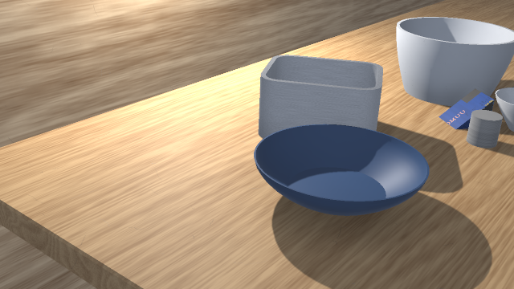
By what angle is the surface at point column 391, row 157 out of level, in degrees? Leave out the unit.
46
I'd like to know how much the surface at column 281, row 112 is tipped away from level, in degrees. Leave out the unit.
90
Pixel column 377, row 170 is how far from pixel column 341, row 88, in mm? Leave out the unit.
104
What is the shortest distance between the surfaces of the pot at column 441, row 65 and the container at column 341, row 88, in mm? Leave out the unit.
96
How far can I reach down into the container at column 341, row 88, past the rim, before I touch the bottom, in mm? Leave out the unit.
68
